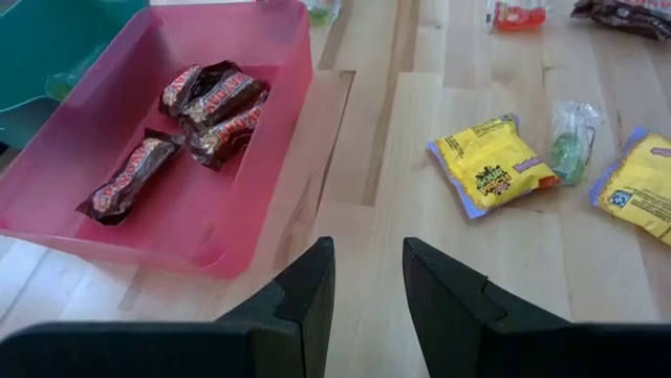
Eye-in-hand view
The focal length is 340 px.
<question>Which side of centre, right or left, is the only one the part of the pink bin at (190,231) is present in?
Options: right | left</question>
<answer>left</answer>
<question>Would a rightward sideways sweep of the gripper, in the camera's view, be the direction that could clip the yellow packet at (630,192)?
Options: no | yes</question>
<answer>yes</answer>
